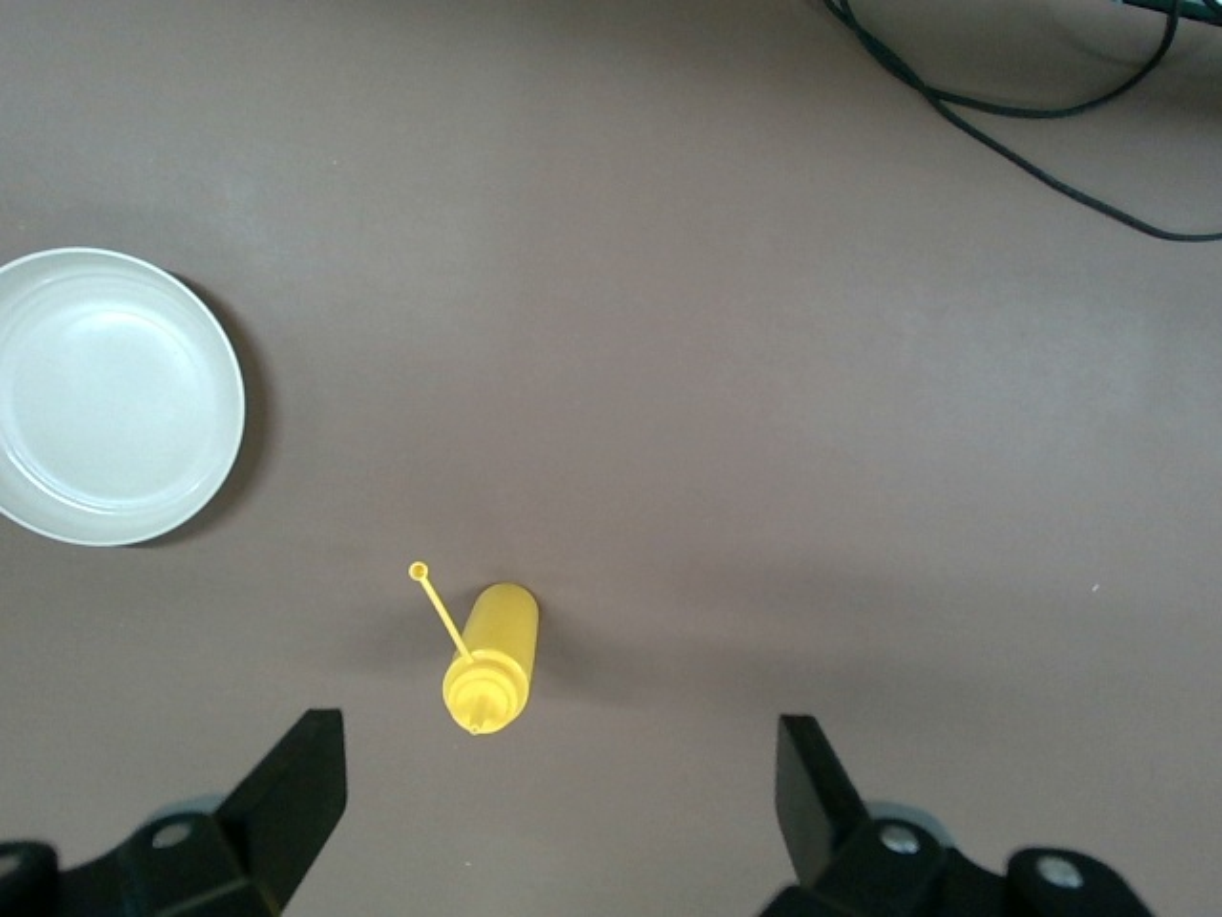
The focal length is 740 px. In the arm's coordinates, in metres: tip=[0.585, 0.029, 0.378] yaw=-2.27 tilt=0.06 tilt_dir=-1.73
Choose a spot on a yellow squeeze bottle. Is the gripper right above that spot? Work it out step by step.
Yellow squeeze bottle: at (485, 688)
Going straight down, the gripper lands at: (568, 500)
Offset right in the picture ≈ -0.046 m
Offset up in the picture ≈ -0.082 m
Picture right, in the arm's axes = (cos(yaw), sin(yaw)) = (cos(-2.27), sin(-2.27)) = (-0.644, -0.765)
Picture up, in the arm's axes = (-sin(yaw), cos(yaw)) = (0.765, -0.644)
Move = offset right × picture right + offset up × picture up = -0.046 × (-0.644, -0.765) + (-0.082) × (0.765, -0.644) = (-0.033, 0.088) m
Target = tip + move = (0.585, 0.029) + (-0.033, 0.088) = (0.552, 0.117) m
Length of the move = √((-0.033)² + 0.088²) = 0.094 m
Lined up (within 0.02 m)? 0.094 ≥ 0.02, so no
